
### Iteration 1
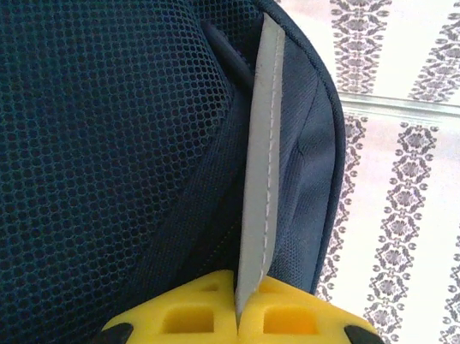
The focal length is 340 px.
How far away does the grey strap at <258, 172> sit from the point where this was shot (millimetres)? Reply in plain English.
Estimated at 84 mm.

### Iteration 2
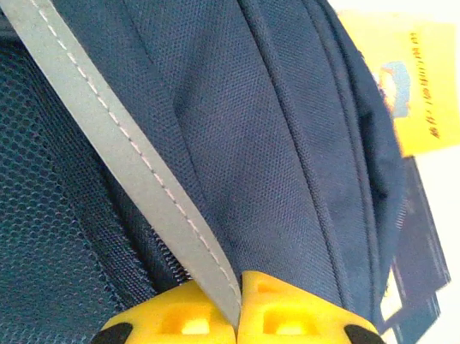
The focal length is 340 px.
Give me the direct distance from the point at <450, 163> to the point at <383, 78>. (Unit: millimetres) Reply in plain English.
approx 176 mm
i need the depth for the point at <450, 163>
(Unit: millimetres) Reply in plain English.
The camera is 425 mm from the point at <450, 163>.
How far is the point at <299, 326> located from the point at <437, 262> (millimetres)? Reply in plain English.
385 mm
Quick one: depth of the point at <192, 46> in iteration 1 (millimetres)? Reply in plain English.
That's 100 mm.
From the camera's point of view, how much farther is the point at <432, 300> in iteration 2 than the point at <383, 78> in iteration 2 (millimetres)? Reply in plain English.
by 71 mm
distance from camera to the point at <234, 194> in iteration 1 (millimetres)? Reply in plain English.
Maybe 100 mm.
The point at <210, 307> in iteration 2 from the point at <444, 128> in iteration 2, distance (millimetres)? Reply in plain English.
Roughly 405 mm.
